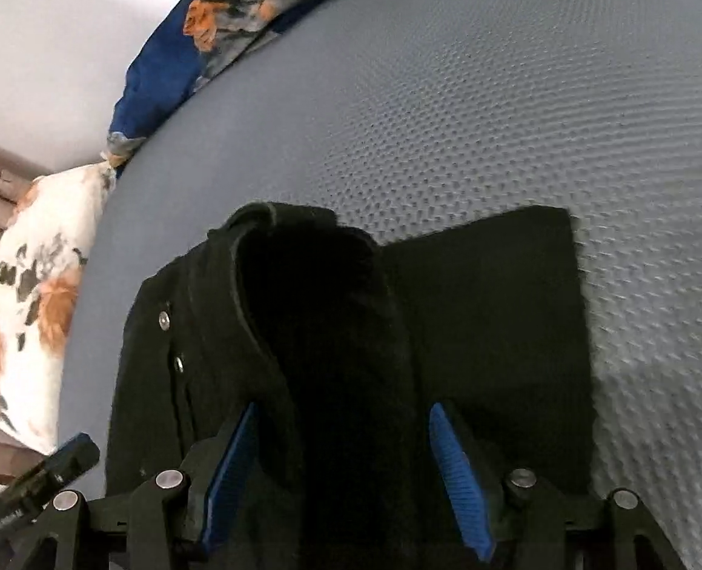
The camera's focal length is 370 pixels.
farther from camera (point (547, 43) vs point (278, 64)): point (278, 64)
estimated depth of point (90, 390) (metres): 0.38
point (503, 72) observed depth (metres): 0.16
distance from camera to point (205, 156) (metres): 0.34
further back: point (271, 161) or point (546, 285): point (271, 161)
